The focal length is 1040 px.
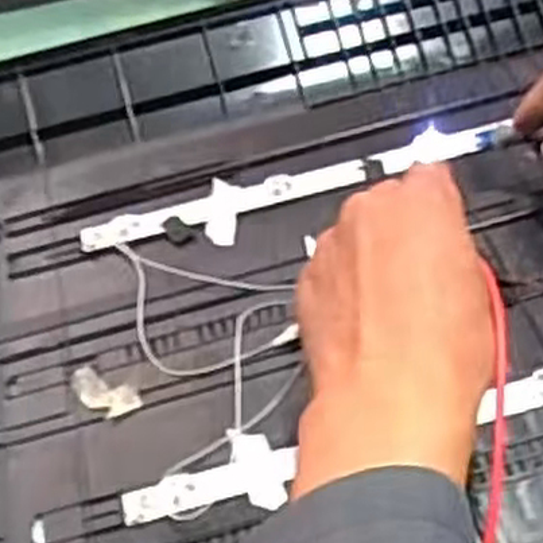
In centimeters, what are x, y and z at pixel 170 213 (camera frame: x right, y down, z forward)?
(-5.4, -3.1, 55.7)

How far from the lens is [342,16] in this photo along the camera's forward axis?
60.9 centimetres

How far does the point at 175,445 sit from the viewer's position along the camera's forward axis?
470 mm

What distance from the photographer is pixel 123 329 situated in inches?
20.43

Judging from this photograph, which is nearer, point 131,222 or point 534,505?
point 534,505

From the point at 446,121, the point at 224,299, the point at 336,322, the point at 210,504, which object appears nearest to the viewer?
the point at 336,322

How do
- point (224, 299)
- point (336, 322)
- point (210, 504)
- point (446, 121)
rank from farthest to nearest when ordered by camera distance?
point (446, 121) → point (224, 299) → point (210, 504) → point (336, 322)

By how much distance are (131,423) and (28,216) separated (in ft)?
0.514

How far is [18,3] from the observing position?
716 millimetres

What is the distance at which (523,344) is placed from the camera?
1.584 ft

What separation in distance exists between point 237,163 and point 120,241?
0.267 feet

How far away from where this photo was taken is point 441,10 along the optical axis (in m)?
0.619

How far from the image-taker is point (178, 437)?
47.2 centimetres

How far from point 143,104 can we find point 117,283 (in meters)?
0.121

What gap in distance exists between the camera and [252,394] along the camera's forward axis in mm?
484

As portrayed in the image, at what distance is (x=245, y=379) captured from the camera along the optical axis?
0.491 metres

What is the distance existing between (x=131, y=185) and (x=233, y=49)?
106 millimetres

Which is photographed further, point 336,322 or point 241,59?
point 241,59

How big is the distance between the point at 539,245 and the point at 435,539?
0.245 m

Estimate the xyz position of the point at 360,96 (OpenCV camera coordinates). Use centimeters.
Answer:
(5.1, -10.1, 59.4)

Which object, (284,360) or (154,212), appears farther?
(154,212)

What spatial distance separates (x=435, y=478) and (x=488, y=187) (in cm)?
25.3

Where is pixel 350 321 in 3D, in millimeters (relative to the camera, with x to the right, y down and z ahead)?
(30, 19, 389)
